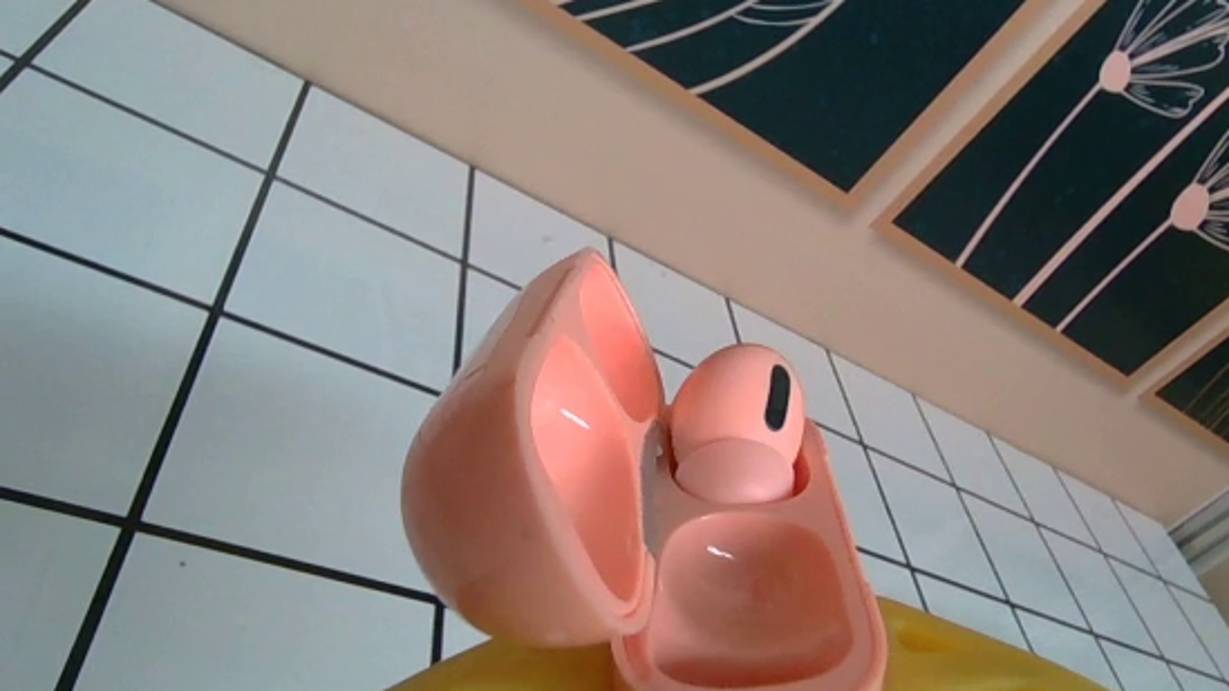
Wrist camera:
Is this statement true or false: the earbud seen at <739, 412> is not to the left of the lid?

true

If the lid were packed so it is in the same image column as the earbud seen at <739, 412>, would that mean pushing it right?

yes

